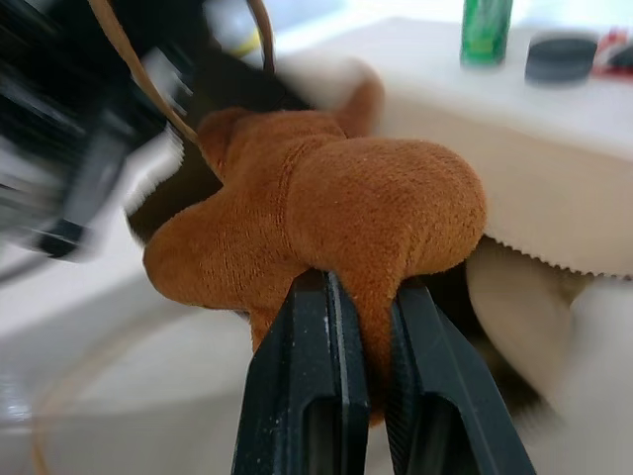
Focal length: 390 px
Q: how far away is point (166, 231) from the camera in this shot
A) 23.9cm B) 11.7cm
A: B)
Q: What's the z-distance of the brown toy at (336, 203) from the camera?
A) 15.3cm B) 7.9cm C) 4.1cm
A: B)
Q: For this image, is point (241, 450) less than 10cm away from the camera?
A) No B) Yes
A: B)
Q: How far apart, point to point, are point (95, 359) and the brown toy at (336, 203)?
A) 11.6cm B) 23.8cm C) 48.7cm D) 99.8cm
A: B)
Q: Which is further into the scene, point (128, 340) or point (326, 180)?
A) point (128, 340) B) point (326, 180)
A: A)
